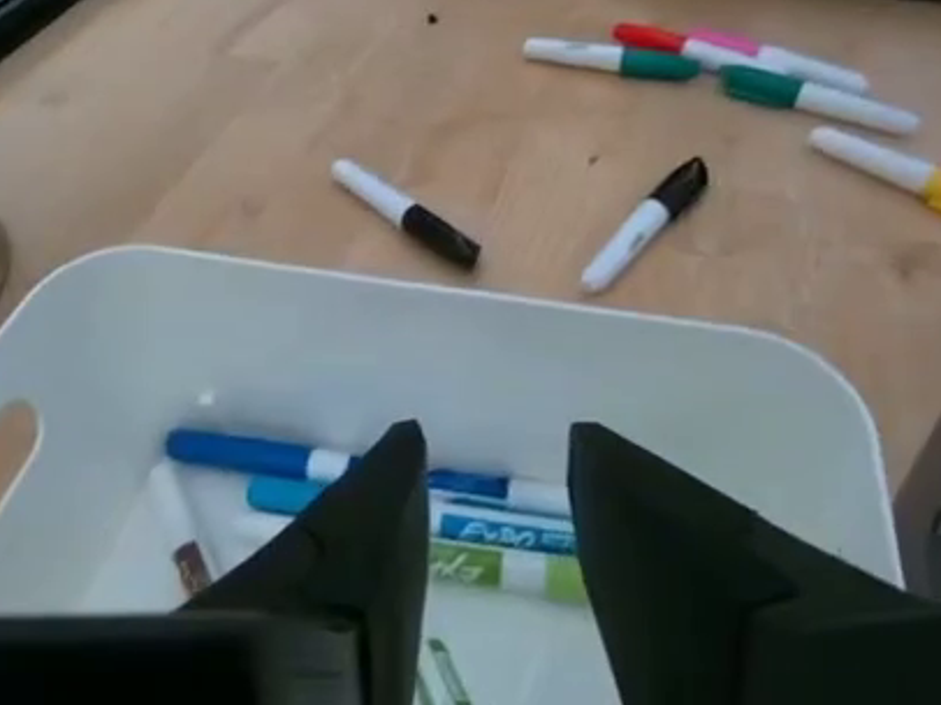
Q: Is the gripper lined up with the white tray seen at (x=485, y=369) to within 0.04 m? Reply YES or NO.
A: YES
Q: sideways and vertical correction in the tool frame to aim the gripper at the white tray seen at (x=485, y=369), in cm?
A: Move the gripper 0.6 cm right and 2.4 cm down.
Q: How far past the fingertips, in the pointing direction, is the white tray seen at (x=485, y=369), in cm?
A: Around 8.2 cm to go.
